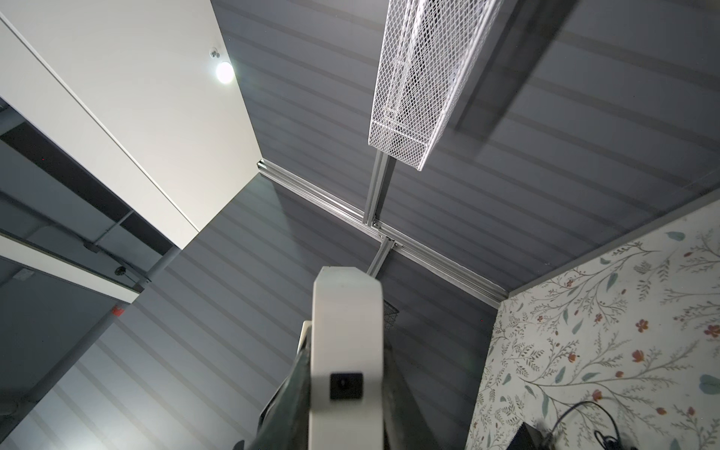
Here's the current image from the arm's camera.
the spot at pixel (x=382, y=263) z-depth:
32.0 inches
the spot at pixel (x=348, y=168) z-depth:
29.7 inches
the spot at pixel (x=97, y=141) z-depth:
23.9 inches
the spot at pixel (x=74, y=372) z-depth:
25.5 inches
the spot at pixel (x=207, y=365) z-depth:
26.2 inches
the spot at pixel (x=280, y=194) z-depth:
37.5 inches
